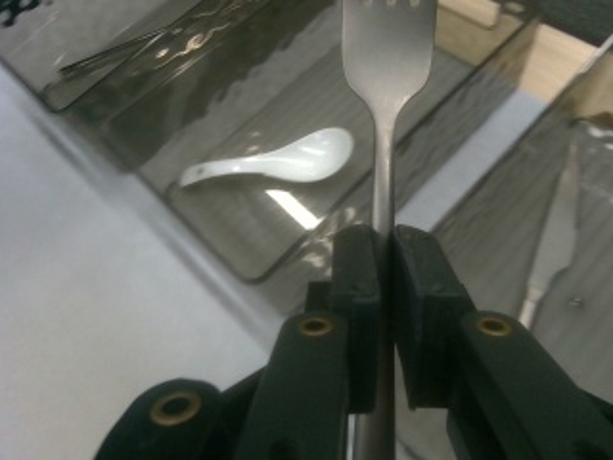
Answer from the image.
pixel <466, 142> camera distance = 0.298 m.
depth reading for pixel <345, 171> = 0.308 m.
pixel <125, 37> camera distance = 0.426 m.
pixel <543, 154> distance from lens = 0.279 m.
